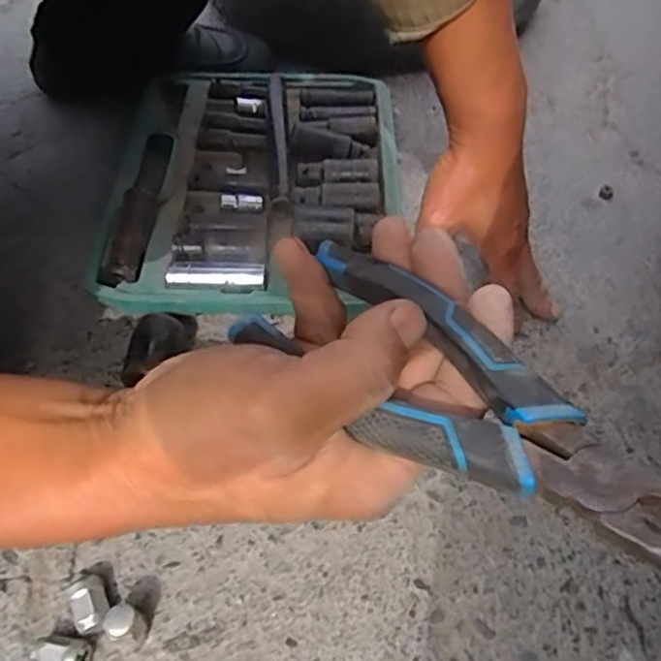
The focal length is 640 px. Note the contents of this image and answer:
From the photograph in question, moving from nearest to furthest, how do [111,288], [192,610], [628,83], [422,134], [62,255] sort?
[192,610] < [111,288] < [62,255] < [422,134] < [628,83]

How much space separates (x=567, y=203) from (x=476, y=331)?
47.2cm

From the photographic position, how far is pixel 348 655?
37.7 centimetres

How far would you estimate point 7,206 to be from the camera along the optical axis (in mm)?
595

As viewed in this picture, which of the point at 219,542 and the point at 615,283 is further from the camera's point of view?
the point at 615,283

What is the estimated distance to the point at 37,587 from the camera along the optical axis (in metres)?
0.394

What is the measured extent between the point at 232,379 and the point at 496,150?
1.000 feet

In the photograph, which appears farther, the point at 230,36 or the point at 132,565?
the point at 230,36

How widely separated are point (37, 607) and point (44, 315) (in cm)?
23.1

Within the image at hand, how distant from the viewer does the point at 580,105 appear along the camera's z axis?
0.739m

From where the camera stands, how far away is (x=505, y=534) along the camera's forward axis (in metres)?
0.423

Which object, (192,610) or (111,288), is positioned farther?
(111,288)

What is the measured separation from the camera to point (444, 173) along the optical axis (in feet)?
1.422

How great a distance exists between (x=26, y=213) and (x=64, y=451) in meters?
0.450

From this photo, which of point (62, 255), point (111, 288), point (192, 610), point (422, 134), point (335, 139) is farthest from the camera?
point (422, 134)

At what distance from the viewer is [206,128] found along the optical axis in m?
0.624

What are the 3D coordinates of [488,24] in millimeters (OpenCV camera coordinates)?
(94, -181, 377)

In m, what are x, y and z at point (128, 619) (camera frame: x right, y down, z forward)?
(-0.115, 0.164, 0.360)

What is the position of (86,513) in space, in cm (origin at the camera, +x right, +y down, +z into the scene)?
(-7.8, 5.8, 20.3)

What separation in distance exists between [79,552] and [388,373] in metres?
0.309

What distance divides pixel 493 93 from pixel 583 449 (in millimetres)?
281

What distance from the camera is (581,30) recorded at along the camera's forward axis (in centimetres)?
84.0

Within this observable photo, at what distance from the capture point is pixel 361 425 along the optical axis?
200 millimetres
